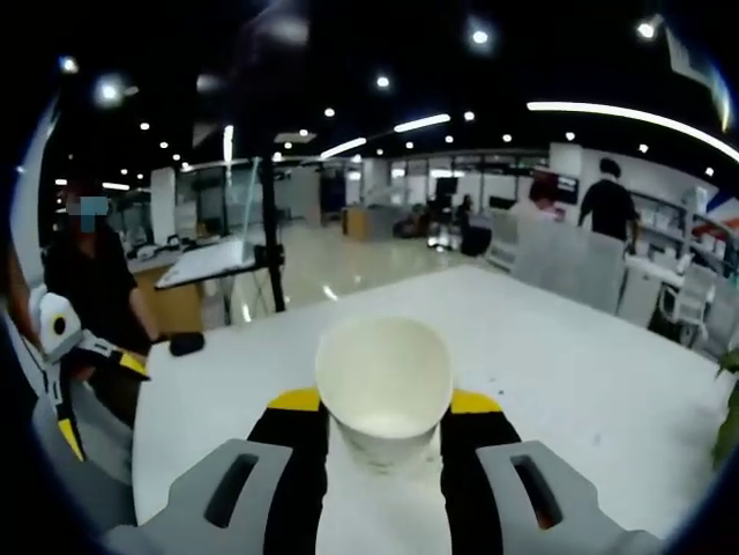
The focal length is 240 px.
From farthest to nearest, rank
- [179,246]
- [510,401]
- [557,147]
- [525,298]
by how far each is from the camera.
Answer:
[557,147] → [179,246] → [525,298] → [510,401]

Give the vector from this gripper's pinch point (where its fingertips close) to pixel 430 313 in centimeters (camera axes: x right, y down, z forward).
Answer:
(11.7, 3.0, 49.7)

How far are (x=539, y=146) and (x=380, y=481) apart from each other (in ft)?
18.802

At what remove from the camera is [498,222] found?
2093 mm

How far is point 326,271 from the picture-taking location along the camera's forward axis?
3.606 metres

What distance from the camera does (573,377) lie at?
34.3 centimetres

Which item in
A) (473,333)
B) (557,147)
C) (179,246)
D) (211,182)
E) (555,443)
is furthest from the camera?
(211,182)

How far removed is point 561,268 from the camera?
73.8cm

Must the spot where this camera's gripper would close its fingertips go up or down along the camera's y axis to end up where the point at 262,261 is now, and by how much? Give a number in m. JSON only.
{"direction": "up", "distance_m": 0.110}

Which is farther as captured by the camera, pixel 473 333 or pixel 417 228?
pixel 417 228

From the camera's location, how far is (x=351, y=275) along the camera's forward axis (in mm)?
3462

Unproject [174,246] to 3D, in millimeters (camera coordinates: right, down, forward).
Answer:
(-1713, -285, 1487)

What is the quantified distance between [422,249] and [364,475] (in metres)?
4.864

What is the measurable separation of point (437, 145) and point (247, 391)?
5.905 meters

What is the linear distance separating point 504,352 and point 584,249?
589 mm

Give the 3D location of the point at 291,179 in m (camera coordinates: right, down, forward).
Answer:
(-2.216, -2.517, 5.435)

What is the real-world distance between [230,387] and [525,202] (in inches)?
91.50

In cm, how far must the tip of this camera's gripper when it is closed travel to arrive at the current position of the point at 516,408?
30.8

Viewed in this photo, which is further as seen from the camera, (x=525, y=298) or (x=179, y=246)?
(x=179, y=246)

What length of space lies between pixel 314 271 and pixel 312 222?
2.694m

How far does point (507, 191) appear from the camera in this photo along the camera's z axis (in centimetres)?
470.6

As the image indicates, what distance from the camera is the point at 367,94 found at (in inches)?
122.30

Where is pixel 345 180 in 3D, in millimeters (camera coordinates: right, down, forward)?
(-852, -2448, 5601)

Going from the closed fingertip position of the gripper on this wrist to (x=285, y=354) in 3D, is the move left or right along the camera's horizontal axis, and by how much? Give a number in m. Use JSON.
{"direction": "left", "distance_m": 0.201}

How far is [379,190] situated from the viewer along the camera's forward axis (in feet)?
17.722

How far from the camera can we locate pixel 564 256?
73.0 cm

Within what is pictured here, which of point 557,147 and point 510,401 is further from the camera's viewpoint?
point 557,147
